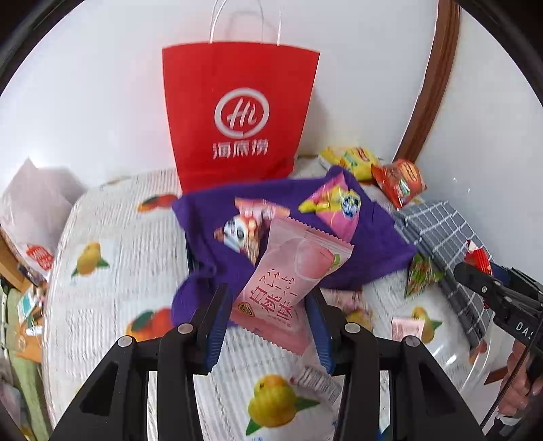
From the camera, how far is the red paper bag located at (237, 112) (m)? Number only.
0.270
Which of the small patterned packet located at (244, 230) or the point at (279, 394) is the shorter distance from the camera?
point at (279, 394)
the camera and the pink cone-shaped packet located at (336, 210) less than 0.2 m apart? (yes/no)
No.
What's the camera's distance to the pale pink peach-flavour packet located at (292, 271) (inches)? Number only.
4.5
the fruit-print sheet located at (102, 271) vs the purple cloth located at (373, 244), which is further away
purple cloth
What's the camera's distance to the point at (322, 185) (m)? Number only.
0.383
